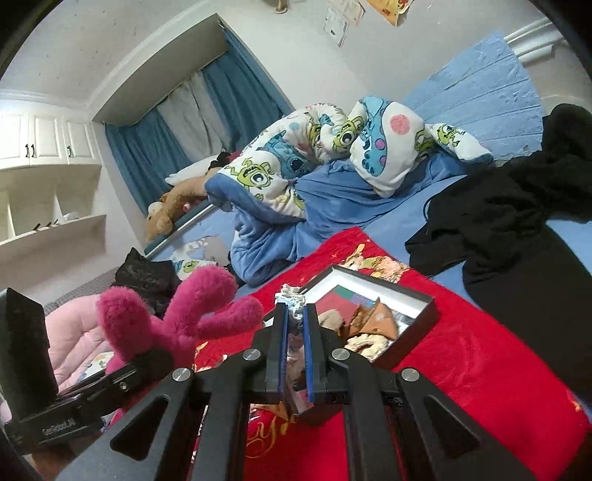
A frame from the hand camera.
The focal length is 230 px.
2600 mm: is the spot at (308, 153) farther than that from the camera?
no
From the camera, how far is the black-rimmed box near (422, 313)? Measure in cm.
Roughly 22.7 cm from the viewpoint.
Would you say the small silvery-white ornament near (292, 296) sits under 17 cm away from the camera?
yes
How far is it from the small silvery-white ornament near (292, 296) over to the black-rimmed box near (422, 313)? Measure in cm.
I'd say 18.1 cm.
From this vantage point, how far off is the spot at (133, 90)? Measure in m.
Close to 1.288 m.
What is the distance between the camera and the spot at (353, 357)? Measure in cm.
7.4 cm, roughly.
